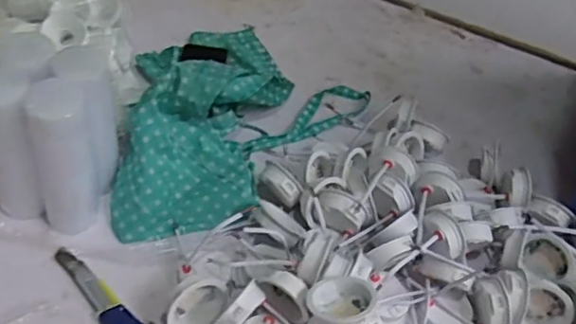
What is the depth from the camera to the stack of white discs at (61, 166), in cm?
68.7
